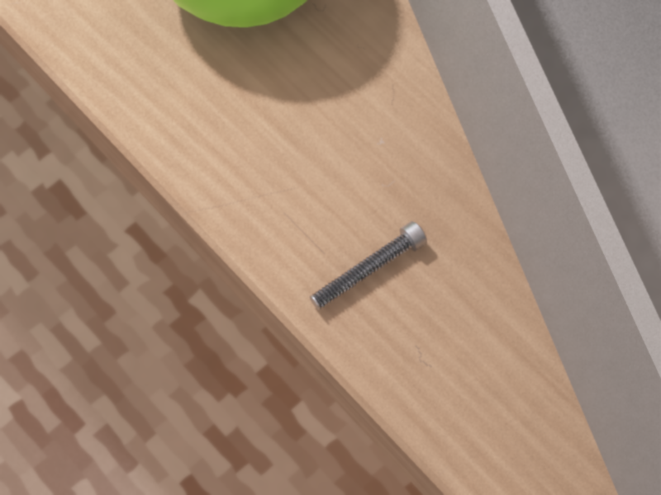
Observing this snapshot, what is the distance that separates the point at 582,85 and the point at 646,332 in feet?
0.459

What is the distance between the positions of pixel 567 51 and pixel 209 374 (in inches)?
29.23

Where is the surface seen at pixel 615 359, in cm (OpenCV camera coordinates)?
(7.9, 3.1, 31.5)

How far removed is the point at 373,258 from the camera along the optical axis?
14.73 inches

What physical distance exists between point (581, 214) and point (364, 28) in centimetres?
14.4

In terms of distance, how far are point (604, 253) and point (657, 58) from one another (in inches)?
5.43

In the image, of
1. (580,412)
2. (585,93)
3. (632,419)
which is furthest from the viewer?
(585,93)

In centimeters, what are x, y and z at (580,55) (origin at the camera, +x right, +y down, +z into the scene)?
(9.1, -7.0, 41.1)

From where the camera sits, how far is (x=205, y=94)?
409 mm

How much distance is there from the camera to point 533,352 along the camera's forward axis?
1.207 ft

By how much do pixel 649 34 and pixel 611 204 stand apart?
0.072m

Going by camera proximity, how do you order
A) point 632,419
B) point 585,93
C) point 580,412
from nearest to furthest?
point 632,419, point 580,412, point 585,93

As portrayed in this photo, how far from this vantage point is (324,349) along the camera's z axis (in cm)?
36.9

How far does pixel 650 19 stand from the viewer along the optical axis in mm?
417

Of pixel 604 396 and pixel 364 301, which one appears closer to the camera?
pixel 604 396

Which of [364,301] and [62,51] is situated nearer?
[364,301]

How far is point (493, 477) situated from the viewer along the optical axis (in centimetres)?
35.1

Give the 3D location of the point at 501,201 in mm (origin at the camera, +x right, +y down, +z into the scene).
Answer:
(57, -15, 381)

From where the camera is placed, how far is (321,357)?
368mm

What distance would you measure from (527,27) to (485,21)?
8.0 cm

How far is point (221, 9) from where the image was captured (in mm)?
386

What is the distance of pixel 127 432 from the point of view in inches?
42.34

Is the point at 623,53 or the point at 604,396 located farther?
the point at 623,53
